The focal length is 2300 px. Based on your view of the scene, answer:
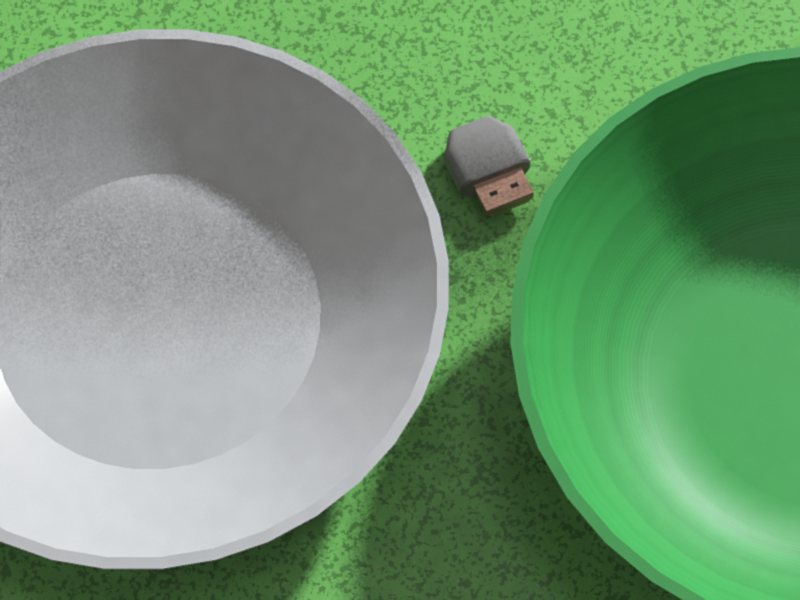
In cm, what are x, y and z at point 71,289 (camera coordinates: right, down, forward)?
(-8.7, -0.3, 61.3)

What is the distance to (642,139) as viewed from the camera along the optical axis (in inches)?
23.73

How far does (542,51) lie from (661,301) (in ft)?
0.283

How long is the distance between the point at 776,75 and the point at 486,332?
0.102m

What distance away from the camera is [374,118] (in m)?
0.612

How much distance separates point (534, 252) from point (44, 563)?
0.147 metres

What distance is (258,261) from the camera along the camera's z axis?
2.023 feet

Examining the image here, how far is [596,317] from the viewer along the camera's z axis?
1.959 ft

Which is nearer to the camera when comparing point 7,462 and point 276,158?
point 7,462

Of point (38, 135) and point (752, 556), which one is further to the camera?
point (38, 135)

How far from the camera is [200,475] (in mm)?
588

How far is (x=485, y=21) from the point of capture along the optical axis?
65.4cm

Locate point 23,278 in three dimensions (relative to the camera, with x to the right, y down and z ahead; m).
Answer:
(-0.101, -0.006, 0.615)

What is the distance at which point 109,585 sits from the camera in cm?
58.2

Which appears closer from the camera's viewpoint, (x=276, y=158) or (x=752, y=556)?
(x=752, y=556)

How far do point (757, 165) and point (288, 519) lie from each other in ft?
0.528

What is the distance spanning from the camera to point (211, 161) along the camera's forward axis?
2.059 ft
